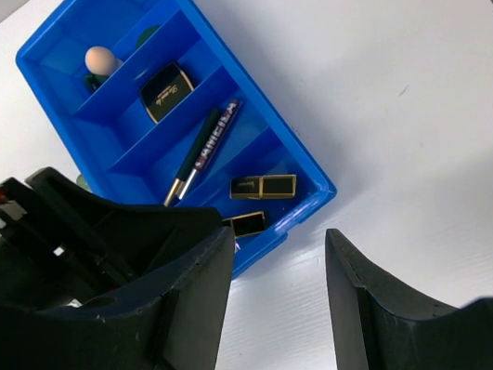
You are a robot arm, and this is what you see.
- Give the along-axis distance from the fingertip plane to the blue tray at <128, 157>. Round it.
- 20 cm
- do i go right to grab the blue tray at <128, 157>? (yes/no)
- no
